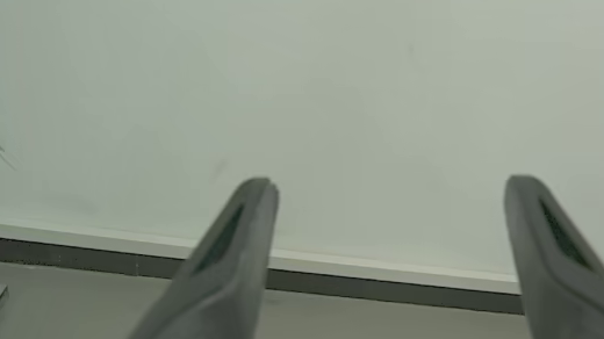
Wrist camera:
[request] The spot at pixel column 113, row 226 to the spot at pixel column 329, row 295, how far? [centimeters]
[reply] 30.4 centimeters.
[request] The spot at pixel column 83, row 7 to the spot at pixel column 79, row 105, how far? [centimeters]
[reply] 11.7 centimeters.
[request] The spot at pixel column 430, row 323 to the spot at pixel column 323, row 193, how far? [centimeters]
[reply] 25.0 centimeters.
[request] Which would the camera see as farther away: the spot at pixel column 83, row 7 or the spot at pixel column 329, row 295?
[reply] The spot at pixel column 329, row 295.
